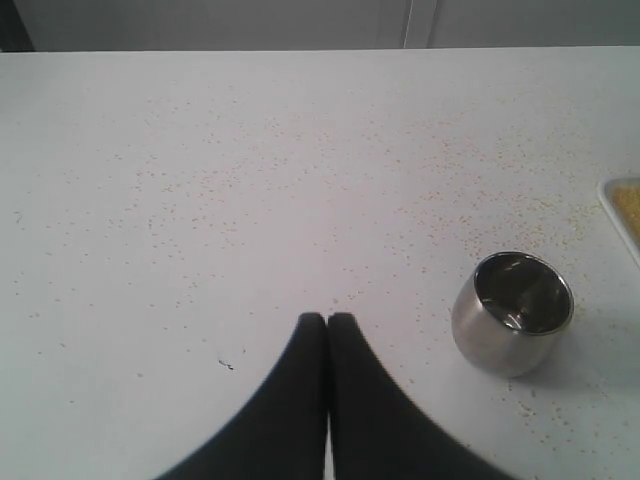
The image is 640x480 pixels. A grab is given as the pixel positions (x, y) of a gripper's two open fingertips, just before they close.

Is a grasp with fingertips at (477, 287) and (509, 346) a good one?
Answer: No

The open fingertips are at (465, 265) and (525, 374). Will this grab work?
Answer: Yes

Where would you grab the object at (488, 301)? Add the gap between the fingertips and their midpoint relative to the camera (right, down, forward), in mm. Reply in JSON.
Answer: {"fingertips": [[454, 276], [573, 345]], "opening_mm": 90, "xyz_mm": [139, 66, 358]}

